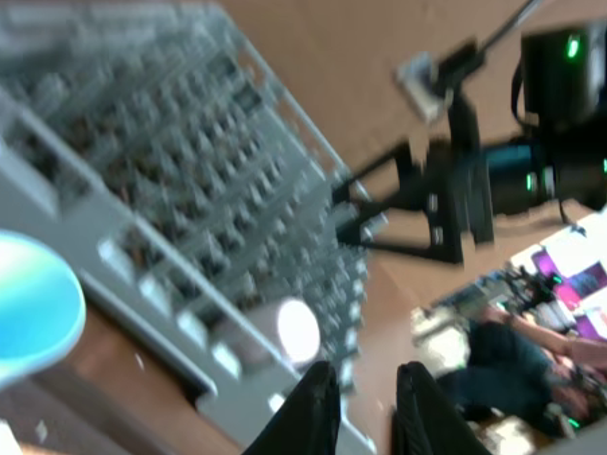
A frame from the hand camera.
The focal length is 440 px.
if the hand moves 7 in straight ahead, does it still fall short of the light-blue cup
no
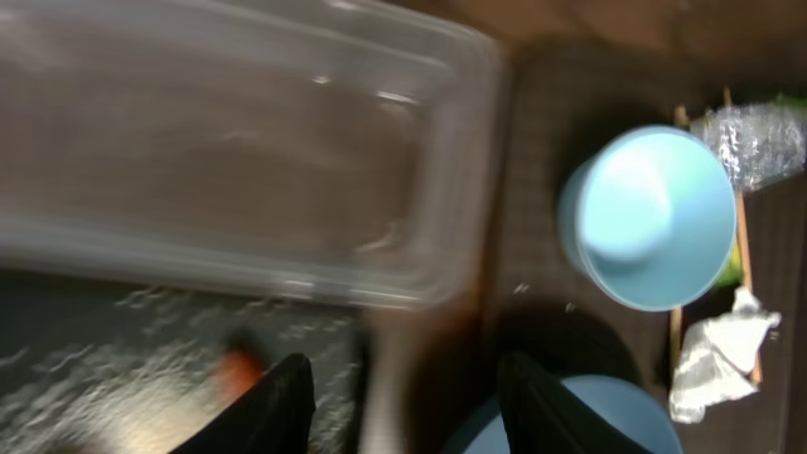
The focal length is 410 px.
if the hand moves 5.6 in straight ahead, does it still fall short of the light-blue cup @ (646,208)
yes
